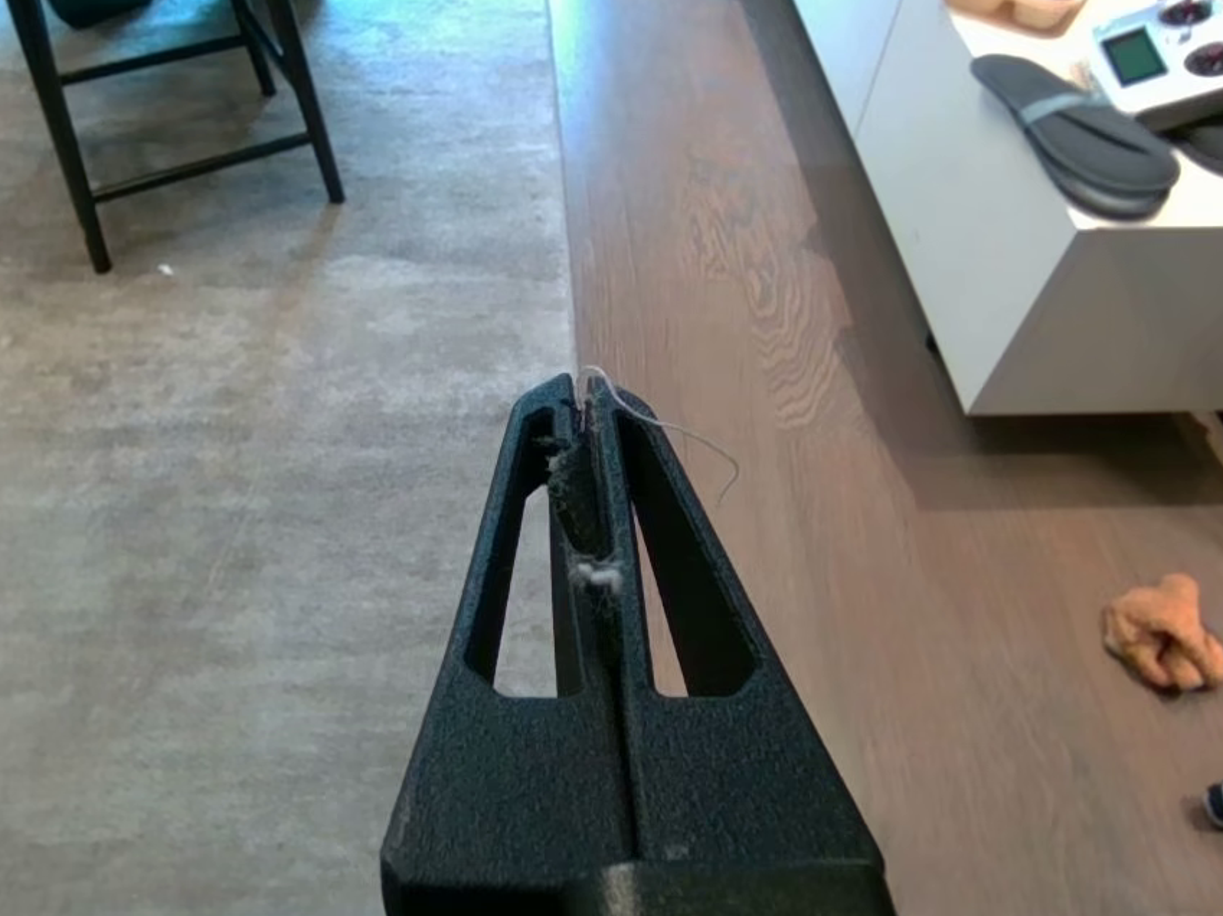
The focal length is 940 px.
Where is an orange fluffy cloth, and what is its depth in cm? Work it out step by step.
Location: (1161, 641)
Edges: (1139, 588), (1184, 691)
Size in pixels = sqrt((1184 - 1139)^2 + (691 - 588)^2) = 112 px
Actual size ≈ 11.9 cm
Depth = focal length * actual size / size in pixels = 940 * 11.9 / 112 = 99.9 cm
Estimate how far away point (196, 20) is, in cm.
195.8
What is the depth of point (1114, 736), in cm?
103.8
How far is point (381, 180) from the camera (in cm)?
163.3
